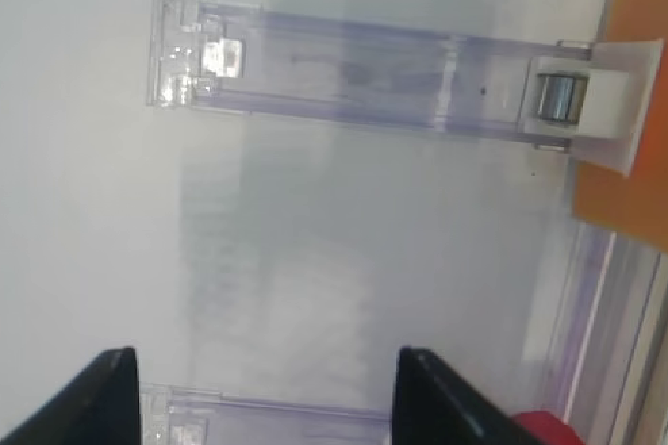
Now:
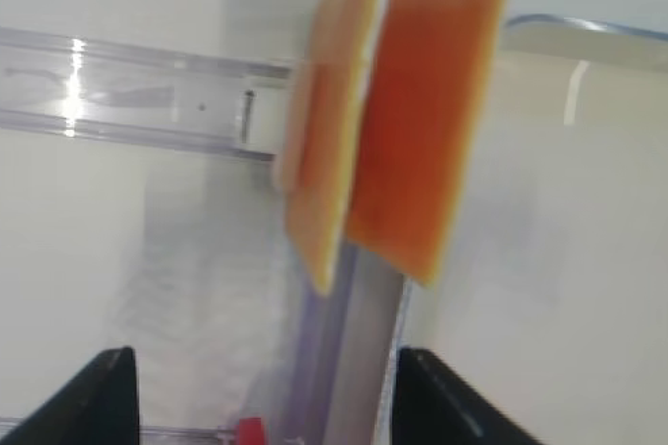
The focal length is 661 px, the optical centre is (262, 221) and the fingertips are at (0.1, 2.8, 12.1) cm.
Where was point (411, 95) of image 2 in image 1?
out of view
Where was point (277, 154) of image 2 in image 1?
[616, 138]
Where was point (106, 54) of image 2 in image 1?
[390, 39]
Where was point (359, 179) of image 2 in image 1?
out of view
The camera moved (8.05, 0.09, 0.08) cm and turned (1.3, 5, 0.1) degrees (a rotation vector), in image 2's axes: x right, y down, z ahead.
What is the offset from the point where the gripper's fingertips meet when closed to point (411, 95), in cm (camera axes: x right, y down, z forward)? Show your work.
Match in image 1: out of view, so can't triangulate
Depth ~ 17.8 cm
Right of the camera = (x - centre x) * depth / focal length = (411 - 262) * 17.8 / 661 = 4.0 cm
Down from the camera = (y - centre y) * depth / focal length = (95 - 221) * 17.8 / 661 = -3.4 cm
From the fingertips = (right, down, depth) - fingertips = (4.0, -3.4, 17.8) - (0.1, 2.8, 12.1) = (3.9, -6.2, 5.7) cm
Between the fingers? no
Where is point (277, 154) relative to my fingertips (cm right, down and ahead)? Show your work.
Match in image 1: (616, 138)
Lens distortion: small
Without the rotation = (616, 138) rotated by (-1.3, -5, -0.1) degrees = (544, 156)
Shift in x = 544 - 277 = 267 px
Pixels from centre = 544 - 262 = 282 px
Depth = (focal length * move right - pixels from centre * move ahead) / shift = (661 * 8.05 - 282 * 0.08) / 267 = (5321.05 - 22.56) / 267 = 5298.49 / 267 = 19.8 cm
Right of the camera = (x - centre x) * depth / focal length = (277 - 262) * 19.8 / 661 = 0.4 cm
Down from the camera = (y - centre y) * depth / focal length = (154 - 221) * 19.8 / 661 = -2.0 cm
From the fingertips = (right, down, depth) - fingertips = (0.4, -2.0, 19.8) - (0.1, 2.8, 12.1) = (0.3, -4.8, 7.7) cm
Between the fingers? no
